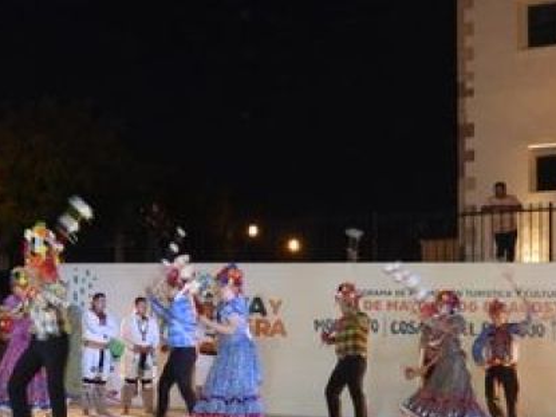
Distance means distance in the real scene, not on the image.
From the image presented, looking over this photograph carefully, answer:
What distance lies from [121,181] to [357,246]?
1624cm

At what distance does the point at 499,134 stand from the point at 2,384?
12572mm

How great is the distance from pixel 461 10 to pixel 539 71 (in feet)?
6.90

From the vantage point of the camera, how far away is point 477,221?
21.2 metres

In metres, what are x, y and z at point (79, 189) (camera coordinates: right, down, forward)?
(-5.86, -0.55, 33.14)

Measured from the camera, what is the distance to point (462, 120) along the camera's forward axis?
22519 millimetres

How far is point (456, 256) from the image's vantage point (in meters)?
21.4

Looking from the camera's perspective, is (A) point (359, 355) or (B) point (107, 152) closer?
(A) point (359, 355)

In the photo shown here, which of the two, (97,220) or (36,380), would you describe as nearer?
(36,380)

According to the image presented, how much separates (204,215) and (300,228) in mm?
26392

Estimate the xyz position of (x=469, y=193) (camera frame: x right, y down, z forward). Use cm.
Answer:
(363, -29, 2206)

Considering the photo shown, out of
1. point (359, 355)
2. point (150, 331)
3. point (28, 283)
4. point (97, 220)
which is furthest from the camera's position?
point (97, 220)

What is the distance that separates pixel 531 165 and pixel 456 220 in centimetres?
190

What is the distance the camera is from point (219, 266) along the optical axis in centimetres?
1845

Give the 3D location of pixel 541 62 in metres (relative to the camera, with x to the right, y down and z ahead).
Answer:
(4.96, -2.77, 21.93)

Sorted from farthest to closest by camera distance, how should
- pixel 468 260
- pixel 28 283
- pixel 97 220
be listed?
pixel 97 220
pixel 468 260
pixel 28 283

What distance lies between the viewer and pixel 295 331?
1805 cm

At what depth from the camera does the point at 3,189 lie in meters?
32.7

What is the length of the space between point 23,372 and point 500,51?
13996 millimetres

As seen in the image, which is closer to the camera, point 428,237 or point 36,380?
point 36,380

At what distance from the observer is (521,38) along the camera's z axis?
2227cm

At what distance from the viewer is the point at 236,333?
12.2 m

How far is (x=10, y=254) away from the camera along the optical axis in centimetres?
3396
